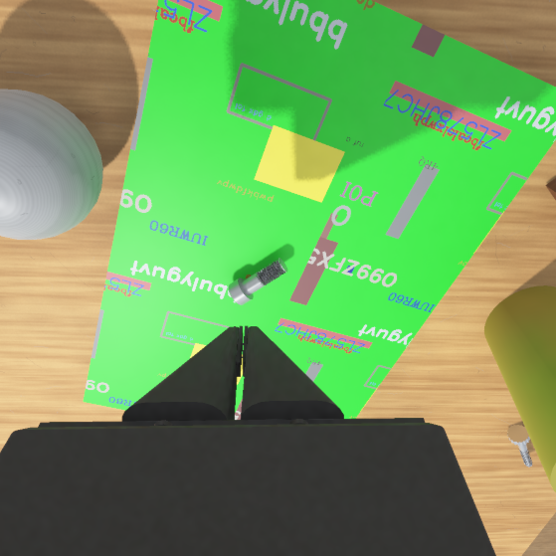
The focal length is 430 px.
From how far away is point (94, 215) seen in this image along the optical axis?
0.212 metres

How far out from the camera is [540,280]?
245 mm

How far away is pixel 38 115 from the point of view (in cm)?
14.9

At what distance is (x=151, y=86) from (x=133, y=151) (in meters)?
0.028

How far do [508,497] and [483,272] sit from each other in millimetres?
253

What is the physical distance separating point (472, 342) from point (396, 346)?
0.059m

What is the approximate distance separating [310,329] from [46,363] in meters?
0.166

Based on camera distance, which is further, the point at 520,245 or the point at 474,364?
the point at 474,364

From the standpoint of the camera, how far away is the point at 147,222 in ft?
0.647

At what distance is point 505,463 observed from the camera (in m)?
0.347

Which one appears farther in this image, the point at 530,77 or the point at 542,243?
the point at 542,243

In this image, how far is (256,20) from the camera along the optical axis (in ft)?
0.507

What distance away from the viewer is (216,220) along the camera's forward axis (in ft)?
0.649

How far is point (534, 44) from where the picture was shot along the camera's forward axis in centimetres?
17.7

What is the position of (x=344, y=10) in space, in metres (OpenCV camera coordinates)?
(0.024, -0.096, 0.154)

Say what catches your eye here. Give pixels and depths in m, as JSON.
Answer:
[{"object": "book", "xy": [307, 182], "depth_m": 0.189}, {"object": "ball", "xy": [44, 167], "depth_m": 0.148}, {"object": "bolt", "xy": [256, 281], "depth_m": 0.206}]

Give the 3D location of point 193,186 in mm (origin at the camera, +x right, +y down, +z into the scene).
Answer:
(-37, -40, 188)

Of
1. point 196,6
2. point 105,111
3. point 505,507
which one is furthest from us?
point 505,507
